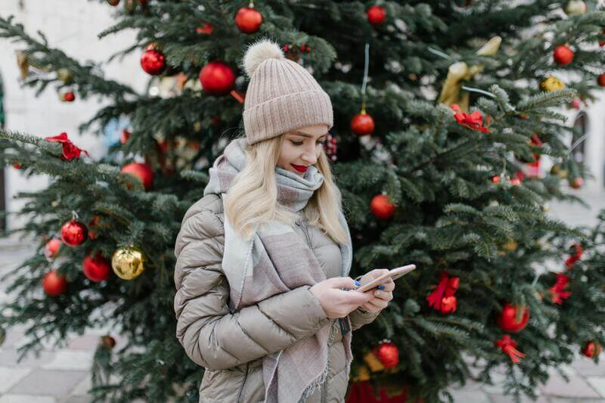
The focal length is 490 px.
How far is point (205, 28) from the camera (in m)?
2.273
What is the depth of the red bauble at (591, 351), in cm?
256.2
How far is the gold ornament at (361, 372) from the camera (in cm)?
252.3
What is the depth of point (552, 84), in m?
2.478
